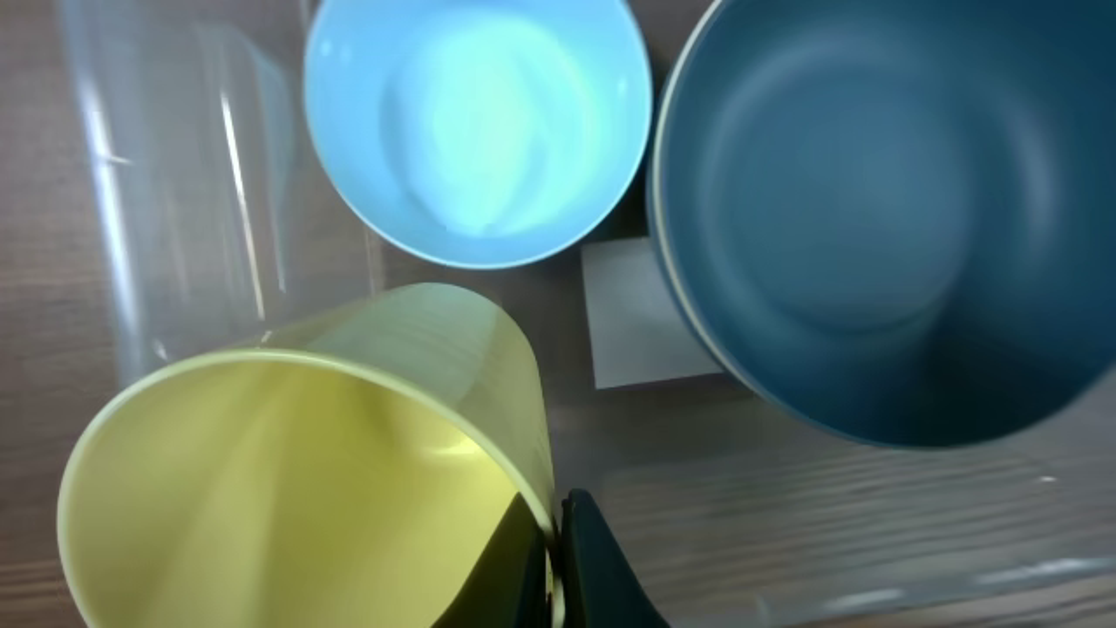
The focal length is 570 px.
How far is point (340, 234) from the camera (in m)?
0.260
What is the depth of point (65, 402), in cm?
25.4
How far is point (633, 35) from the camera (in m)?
0.197
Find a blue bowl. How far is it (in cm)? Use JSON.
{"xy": [478, 96], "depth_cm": 23.7}
